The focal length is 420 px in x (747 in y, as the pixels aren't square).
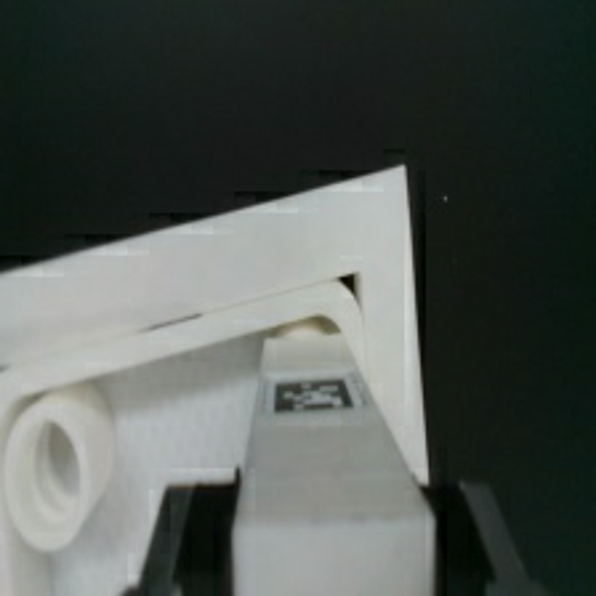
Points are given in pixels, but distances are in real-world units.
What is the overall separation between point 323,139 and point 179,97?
64 mm

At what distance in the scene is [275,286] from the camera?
0.163m

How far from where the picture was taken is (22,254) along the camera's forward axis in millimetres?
190

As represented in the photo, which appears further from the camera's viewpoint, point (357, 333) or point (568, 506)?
point (568, 506)

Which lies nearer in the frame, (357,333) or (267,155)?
(357,333)

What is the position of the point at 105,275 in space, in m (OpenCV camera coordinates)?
(-0.076, -0.004, 0.163)

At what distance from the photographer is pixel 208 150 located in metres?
0.187

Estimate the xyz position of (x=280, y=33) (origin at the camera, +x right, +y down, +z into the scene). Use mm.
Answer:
(-9, -64, 184)

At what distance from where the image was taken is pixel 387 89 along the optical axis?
0.185m

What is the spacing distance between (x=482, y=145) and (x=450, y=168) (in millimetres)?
15

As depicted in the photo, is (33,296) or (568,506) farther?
(568,506)

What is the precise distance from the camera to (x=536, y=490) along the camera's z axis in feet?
0.638

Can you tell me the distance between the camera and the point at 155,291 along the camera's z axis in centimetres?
16.3

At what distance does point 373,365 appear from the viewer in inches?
6.47

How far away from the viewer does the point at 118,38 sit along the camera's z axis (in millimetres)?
185

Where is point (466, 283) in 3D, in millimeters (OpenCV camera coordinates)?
(74, -2, 189)

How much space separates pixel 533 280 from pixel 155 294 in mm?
162

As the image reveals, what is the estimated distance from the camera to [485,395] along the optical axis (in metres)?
0.192

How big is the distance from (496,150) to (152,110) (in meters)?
0.152

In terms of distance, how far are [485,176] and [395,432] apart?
0.255ft

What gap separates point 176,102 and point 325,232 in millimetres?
77
